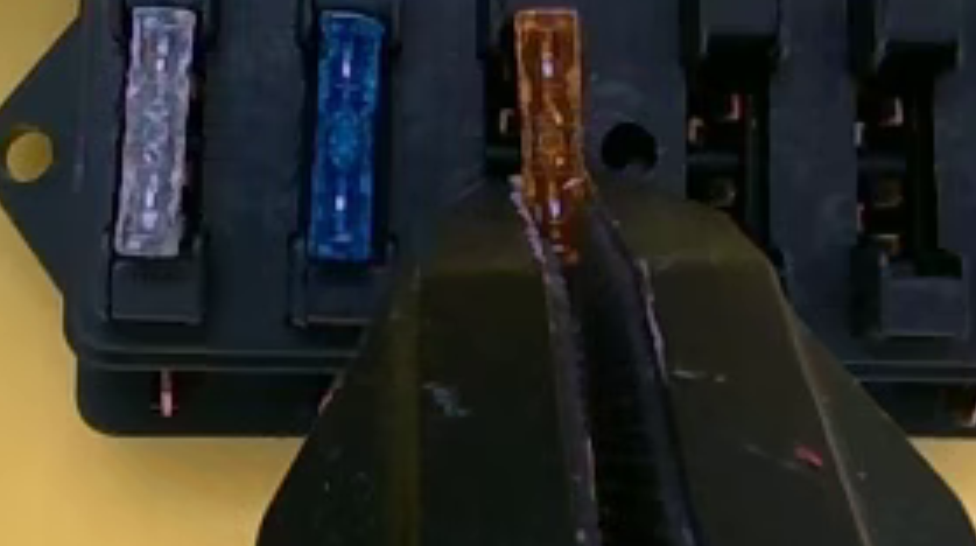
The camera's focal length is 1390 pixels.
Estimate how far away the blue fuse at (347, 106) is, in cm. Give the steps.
Physical size ≈ 2.0 cm
Edges: (342, 264), (350, 13)
Apparent size = √((350 - 342)² + (264 - 13)²) = 251 px
Distance = focal length · physical size / apparent size = 1390 · 2.0 / 251 = 11.1 cm
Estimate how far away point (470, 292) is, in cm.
7.8
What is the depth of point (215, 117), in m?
0.112
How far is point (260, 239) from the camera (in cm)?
11.1
